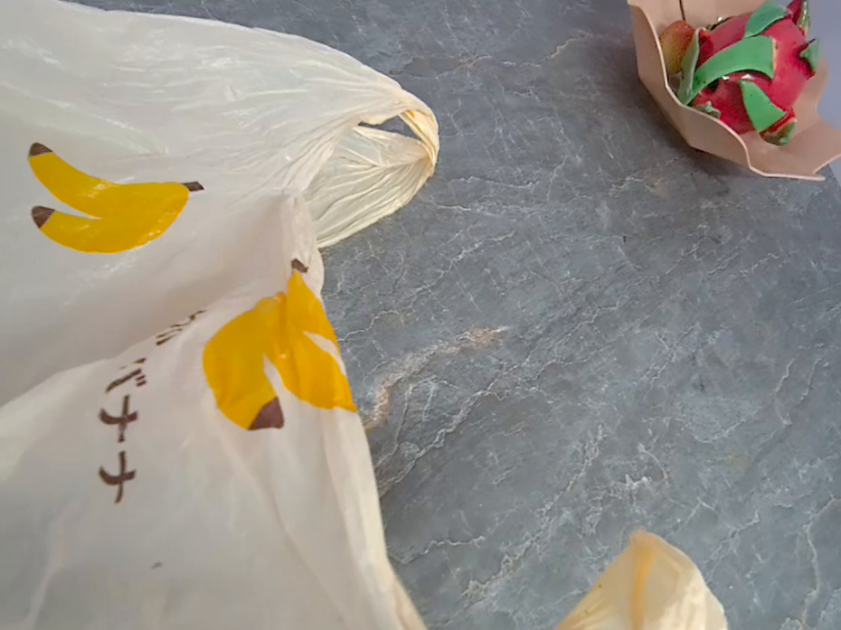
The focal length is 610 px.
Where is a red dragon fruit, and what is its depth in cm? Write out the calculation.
Pixel: (751, 61)
Endpoints: (697, 38), (810, 79)
Apparent span = √((810 - 697)² + (79 - 38)²) = 120 px
True span ≈ 9.2 cm
Depth = focal length · true span / apparent span = 610 · 9.2 / 120 = 46.8 cm
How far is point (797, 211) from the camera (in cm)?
59.8
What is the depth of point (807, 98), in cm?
53.2
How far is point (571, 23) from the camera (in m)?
0.531
